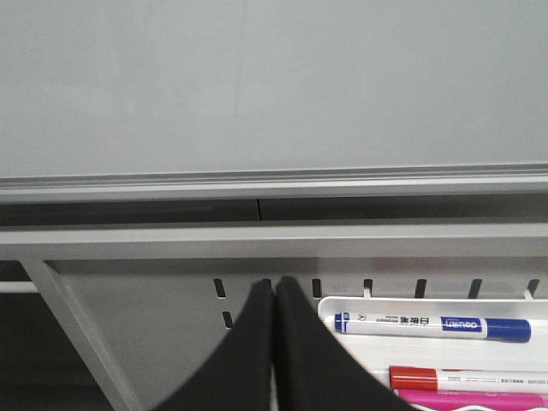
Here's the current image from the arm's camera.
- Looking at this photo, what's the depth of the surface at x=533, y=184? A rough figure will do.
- About 29 cm
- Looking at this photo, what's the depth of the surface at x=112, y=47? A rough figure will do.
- About 24 cm
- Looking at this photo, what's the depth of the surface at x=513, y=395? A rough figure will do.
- About 30 cm
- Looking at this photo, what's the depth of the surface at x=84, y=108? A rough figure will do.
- About 26 cm
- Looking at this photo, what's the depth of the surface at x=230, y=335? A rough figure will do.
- About 8 cm
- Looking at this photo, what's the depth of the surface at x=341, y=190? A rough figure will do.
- About 29 cm
